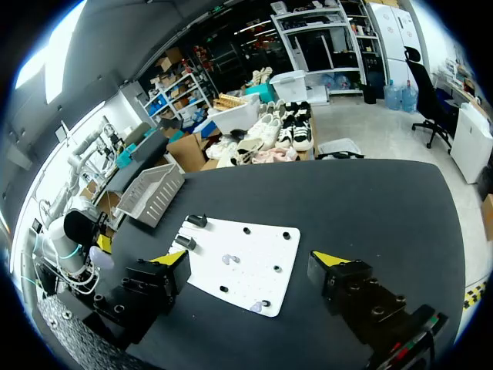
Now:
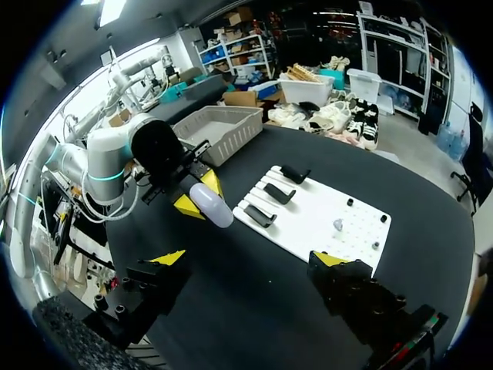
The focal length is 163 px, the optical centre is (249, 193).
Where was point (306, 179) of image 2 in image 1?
[209, 221]
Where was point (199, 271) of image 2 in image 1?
hidden
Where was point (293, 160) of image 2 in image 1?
[204, 204]
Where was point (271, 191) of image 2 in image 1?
[180, 241]
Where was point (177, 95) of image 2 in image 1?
[130, 158]
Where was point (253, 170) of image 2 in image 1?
[175, 224]
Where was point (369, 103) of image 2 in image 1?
[298, 102]
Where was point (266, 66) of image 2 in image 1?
[206, 101]
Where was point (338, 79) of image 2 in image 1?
[264, 92]
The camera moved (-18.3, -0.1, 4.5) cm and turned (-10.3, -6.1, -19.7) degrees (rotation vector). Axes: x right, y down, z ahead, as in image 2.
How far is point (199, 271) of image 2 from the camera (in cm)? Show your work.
Same point in image 1: hidden, so can't triangulate
Estimated depth ≈ 27.9 cm
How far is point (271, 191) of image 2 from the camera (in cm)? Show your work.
Same point in image 1: (180, 241)
Lens distortion: too large to triangulate
Estimated depth ≈ 31.7 cm
